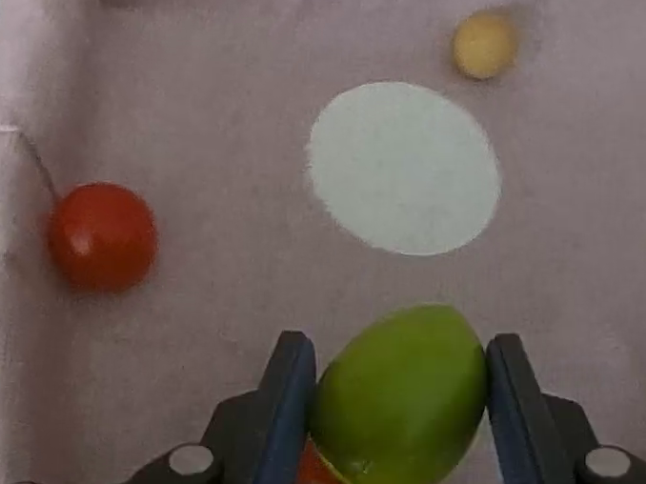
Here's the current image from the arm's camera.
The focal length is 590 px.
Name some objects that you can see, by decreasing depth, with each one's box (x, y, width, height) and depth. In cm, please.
1. small yellow ball: [452, 11, 66, 69]; 22.0 cm
2. red cherry tomato: [48, 182, 109, 110]; 13.0 cm

